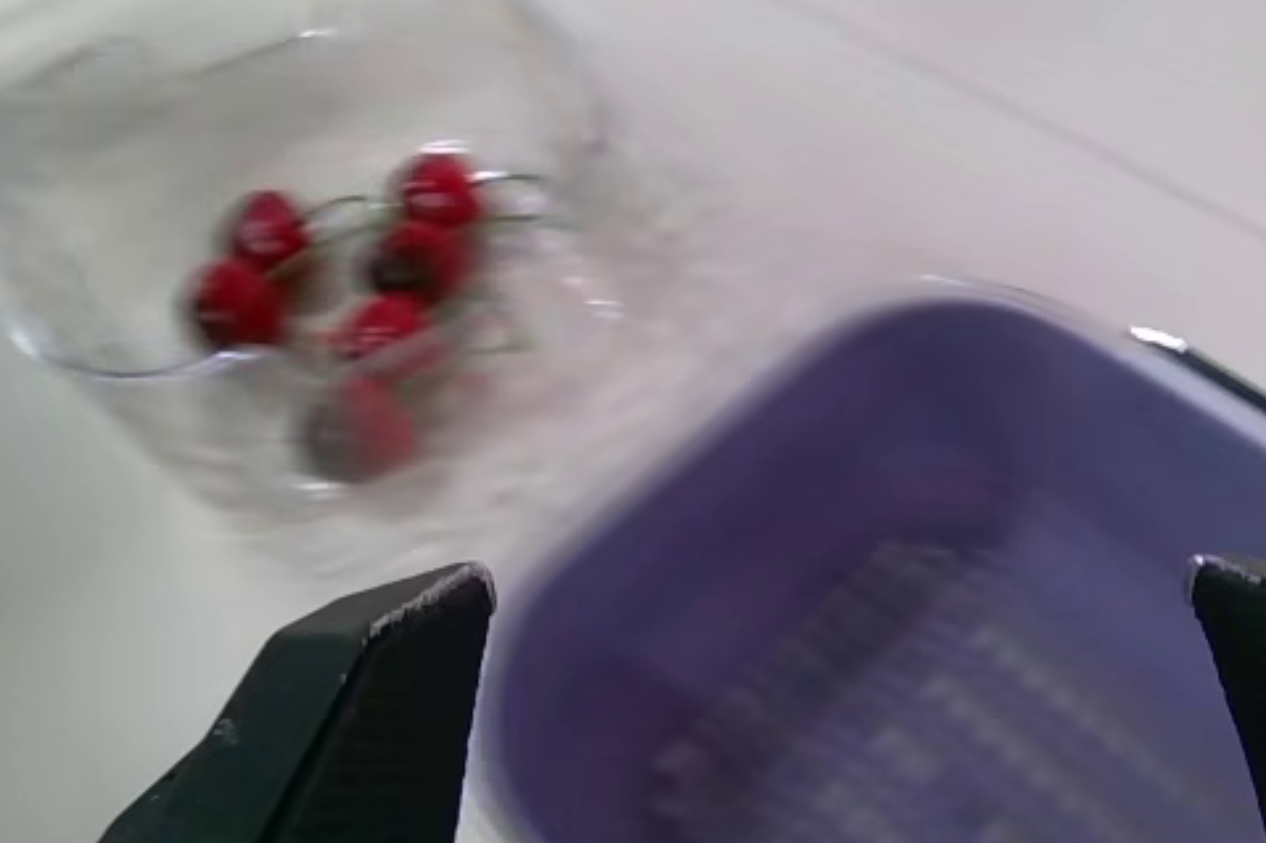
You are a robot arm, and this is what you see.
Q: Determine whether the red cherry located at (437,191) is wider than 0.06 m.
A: no
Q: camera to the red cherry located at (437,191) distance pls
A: ~0.338 m
